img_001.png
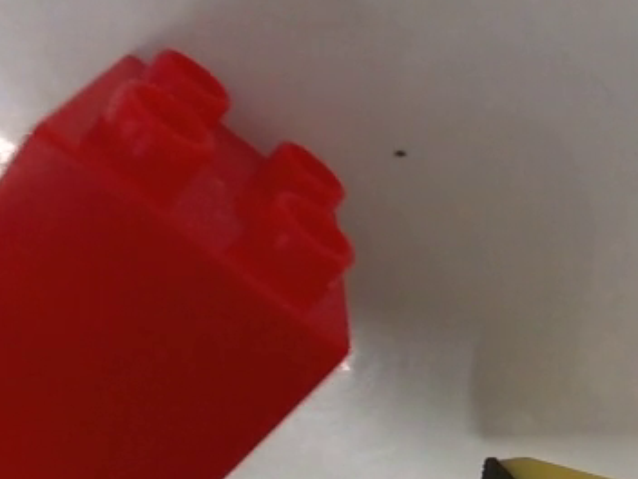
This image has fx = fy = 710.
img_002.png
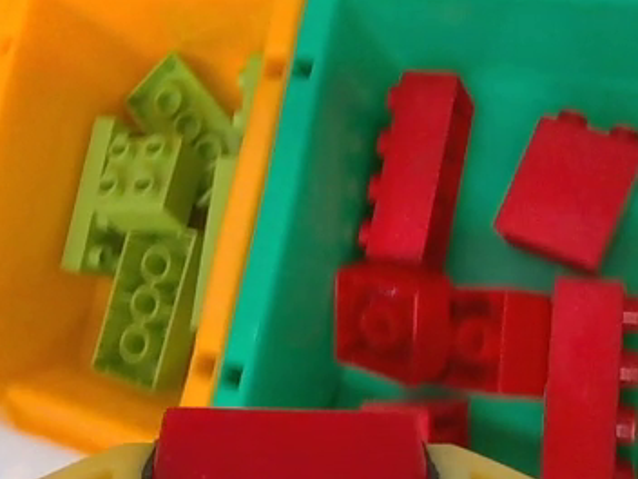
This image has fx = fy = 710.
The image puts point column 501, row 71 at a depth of 0.23 metres.
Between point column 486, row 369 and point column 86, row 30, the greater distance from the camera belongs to point column 86, row 30.
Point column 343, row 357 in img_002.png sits 0.24 metres from the camera.
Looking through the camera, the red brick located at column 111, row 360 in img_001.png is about 0.06 metres away.
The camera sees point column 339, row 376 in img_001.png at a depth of 0.10 metres.
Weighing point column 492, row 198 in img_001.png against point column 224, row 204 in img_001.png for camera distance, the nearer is point column 224, row 204 in img_001.png.
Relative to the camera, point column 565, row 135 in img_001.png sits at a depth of 0.09 metres.
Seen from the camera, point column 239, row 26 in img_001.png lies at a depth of 0.08 metres.
